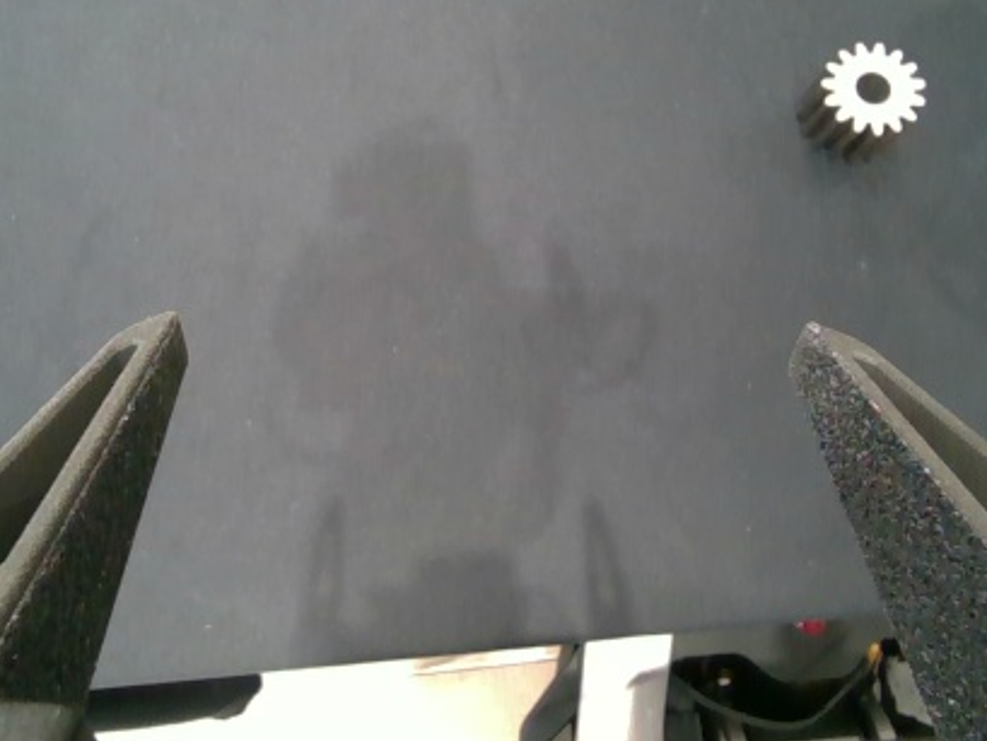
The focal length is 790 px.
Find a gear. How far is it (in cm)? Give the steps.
Location: (867, 97)
Endpoints: (828, 68), (894, 134)
Size in the image = sqrt((894 - 828)^2 + (134 - 68)^2) = 93 px
Physical size ≈ 3.9 cm
Depth = focal length * physical size / size in the image = 790 * 3.9 / 93 = 33.1 cm
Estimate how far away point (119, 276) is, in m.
0.350
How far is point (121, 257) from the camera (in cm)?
35.2
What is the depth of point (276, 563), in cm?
32.5
